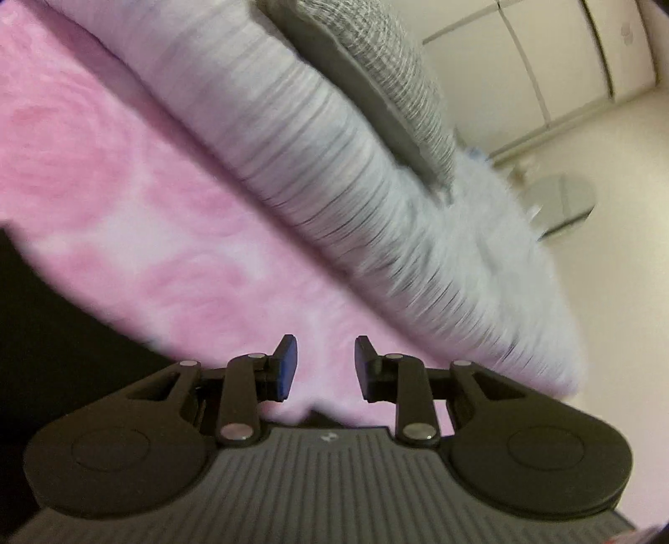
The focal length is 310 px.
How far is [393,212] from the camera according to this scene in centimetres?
26.6

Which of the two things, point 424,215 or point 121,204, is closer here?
point 121,204

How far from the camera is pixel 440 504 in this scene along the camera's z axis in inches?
1.54

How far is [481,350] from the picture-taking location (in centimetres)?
42.4

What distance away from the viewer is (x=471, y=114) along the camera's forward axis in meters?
1.589

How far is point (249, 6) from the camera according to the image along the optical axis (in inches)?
5.77

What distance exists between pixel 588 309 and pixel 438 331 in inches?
45.80

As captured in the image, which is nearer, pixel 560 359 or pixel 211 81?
pixel 211 81

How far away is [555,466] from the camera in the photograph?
0.039 metres

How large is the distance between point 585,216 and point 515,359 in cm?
130.0

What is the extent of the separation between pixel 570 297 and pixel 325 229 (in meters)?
1.357

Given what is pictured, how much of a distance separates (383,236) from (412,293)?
85 millimetres

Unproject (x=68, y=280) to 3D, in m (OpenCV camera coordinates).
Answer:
(-0.114, 0.006, 0.100)

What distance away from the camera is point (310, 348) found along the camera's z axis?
8.76 inches

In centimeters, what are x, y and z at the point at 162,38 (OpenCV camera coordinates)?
(-10.6, -14.4, 13.6)

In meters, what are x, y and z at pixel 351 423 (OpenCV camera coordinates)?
(0.018, 0.126, 0.226)

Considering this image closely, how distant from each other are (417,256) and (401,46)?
20.6cm

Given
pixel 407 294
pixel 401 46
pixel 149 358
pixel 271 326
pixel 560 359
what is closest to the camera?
pixel 149 358

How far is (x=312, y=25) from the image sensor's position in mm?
178

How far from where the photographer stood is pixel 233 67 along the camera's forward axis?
6.38 inches

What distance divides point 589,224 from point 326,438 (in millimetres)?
1727

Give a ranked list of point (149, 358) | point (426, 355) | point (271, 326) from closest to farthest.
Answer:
1. point (149, 358)
2. point (271, 326)
3. point (426, 355)

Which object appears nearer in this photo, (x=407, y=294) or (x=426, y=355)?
(x=407, y=294)
